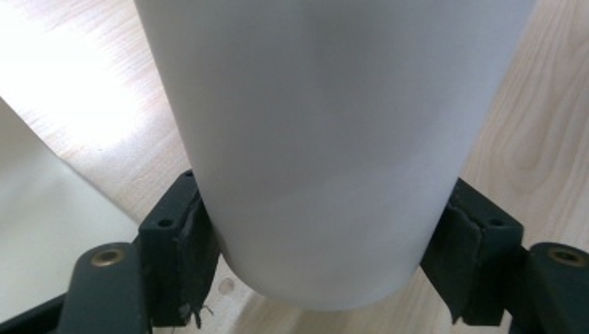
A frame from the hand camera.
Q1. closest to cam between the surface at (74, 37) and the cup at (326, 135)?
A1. The cup at (326, 135)

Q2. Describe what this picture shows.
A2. A plain, pale, tapered cup-like object sits between two black gripper fingers above a light wood-grain surface, with a pale flat area at the left.

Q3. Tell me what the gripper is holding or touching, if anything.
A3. A plain whitish cup-like object

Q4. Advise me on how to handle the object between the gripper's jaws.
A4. Squeeze it gently and keep it upright so that it doesn't get crushed or spill anything inside.

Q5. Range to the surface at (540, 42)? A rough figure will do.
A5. About 22 centimetres

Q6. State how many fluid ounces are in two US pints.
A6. 32 fluid ounces

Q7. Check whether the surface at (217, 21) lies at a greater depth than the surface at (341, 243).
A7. No

